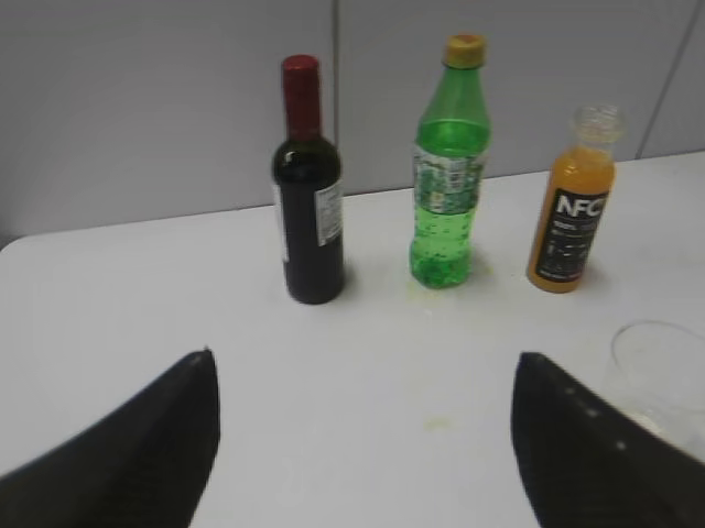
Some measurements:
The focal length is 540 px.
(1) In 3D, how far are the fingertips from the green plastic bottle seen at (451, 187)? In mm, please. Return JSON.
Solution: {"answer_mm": 370}
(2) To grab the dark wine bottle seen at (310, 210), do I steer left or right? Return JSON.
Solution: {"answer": "left"}
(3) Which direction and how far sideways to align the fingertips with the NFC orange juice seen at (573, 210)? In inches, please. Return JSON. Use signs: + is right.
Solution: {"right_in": 7.3}
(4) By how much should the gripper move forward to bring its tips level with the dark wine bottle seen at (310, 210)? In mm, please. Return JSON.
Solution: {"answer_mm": 338}
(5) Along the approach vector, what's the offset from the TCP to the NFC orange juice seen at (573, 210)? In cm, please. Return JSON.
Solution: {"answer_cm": 35.8}
